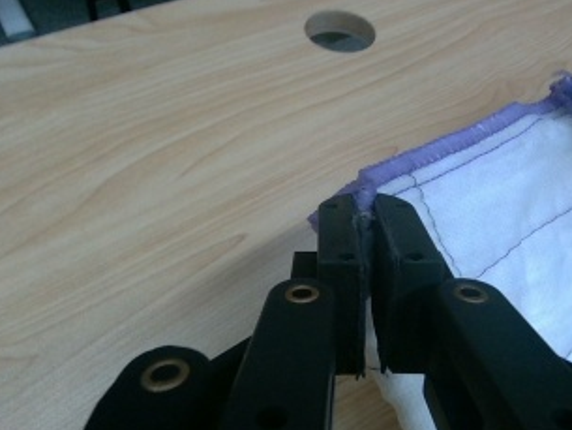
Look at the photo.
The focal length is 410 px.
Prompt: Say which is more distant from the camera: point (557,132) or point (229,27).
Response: Point (229,27)

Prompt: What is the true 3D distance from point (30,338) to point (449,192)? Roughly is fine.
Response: Approx. 0.16 meters

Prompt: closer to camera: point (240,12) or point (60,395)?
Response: Point (60,395)

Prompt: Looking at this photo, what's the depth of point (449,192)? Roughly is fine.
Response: Approx. 0.11 meters

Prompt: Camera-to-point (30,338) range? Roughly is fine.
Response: Approx. 0.17 meters

